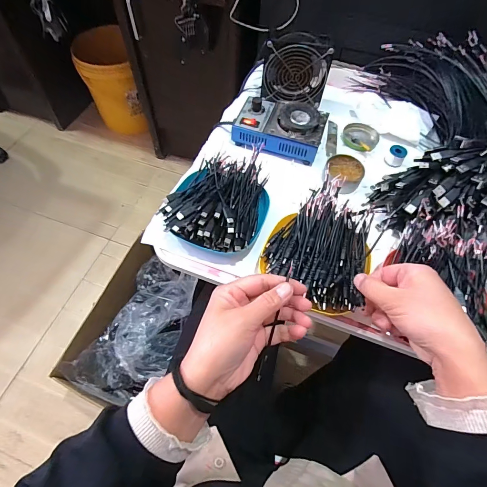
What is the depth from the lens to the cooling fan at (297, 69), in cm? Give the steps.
Opposite edges: (297, 32), (297, 101)
Actual size parallel to the image plane: about 13.0 cm
Apparent size = 101 - 32 = 69 px
Focal length: about 320 px
Distance from the camera = focal length * actual size / apparent size = 320 * 13.0 / 69 = 60.3 cm
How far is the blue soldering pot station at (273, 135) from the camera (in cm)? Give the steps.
Opposite edges: (235, 119), (320, 143)
Actual size parallel to the image plane: about 15.5 cm
Apparent size = sqrt((320 - 235)^2 + (143 - 119)^2) = 88 px
Distance from the camera = focal length * actual size / apparent size = 320 * 15.5 / 88 = 56.4 cm
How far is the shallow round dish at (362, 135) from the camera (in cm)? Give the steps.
Opposite edges: (341, 137), (379, 137)
Actual size parallel to the image plane: about 7.0 cm
Apparent size = 379 - 341 = 38 px
Distance from the camera = focal length * actual size / apparent size = 320 * 7.0 / 38 = 58.9 cm
